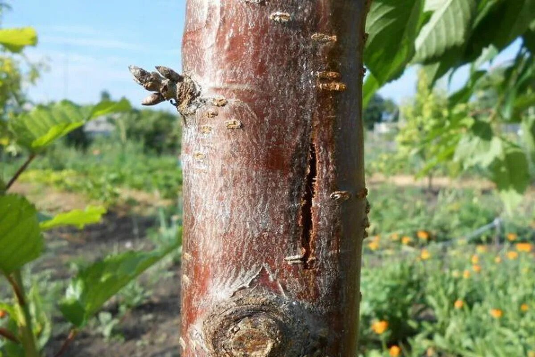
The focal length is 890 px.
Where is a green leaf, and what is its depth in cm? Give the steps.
Pixel: (106, 281)
Edges: (61, 311), (180, 232)
Apparent size = √((180 - 61)² + (311 - 232)²) = 143 px
Physical size ≈ 7.6 cm
Distance = focal length × physical size / apparent size = 890 × 7.6 / 143 = 47.3 cm
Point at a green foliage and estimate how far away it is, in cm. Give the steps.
Pixel: (57, 121)
Edges: (13, 134), (128, 102)
Apparent size = √((128 - 13)² + (134 - 102)²) = 119 px
Physical size ≈ 6.6 cm
Distance = focal length × physical size / apparent size = 890 × 6.6 / 119 = 49.4 cm
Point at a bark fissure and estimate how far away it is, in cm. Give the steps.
Pixel: (308, 208)
Edges: (305, 268), (312, 143)
Apparent size = √((312 - 305)² + (268 - 143)²) = 125 px
Physical size ≈ 4.3 cm
Distance = focal length × physical size / apparent size = 890 × 4.3 / 125 = 30.6 cm
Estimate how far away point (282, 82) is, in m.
0.302
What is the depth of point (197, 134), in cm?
31.0
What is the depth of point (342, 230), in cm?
30.7
